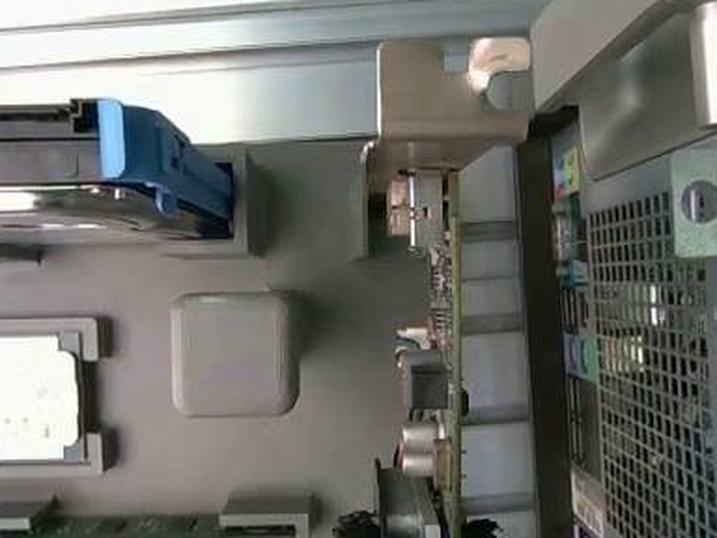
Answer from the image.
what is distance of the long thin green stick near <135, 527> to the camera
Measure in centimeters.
Depth: 29.5 cm.
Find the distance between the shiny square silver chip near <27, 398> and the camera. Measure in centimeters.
Around 29.5 cm.
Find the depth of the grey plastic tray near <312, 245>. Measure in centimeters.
I'd estimate 31.3 cm.
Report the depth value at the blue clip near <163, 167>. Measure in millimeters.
The depth is 170 mm.
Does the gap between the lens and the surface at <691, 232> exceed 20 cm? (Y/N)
N
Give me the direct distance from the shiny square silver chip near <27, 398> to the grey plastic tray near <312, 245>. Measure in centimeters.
Around 13.1 cm, point to point.
